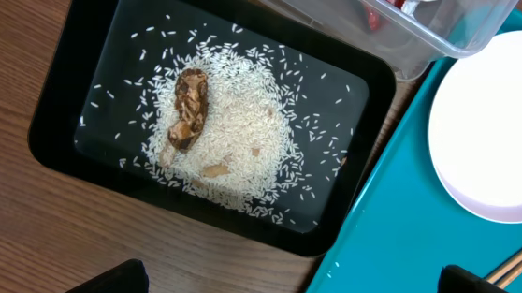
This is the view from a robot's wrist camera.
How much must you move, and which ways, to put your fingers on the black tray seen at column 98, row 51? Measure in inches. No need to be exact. 7 inches to the left; 2 inches up; 9 inches forward
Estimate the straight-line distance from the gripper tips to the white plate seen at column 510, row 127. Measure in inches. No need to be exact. 13 inches
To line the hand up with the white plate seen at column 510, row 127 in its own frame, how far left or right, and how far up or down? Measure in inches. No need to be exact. 9 inches to the right; 1 inch down
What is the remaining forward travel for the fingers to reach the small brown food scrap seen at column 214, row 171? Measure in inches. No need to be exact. 7 inches
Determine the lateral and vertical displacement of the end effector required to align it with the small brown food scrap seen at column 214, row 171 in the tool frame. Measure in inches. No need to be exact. 3 inches to the left; 2 inches down
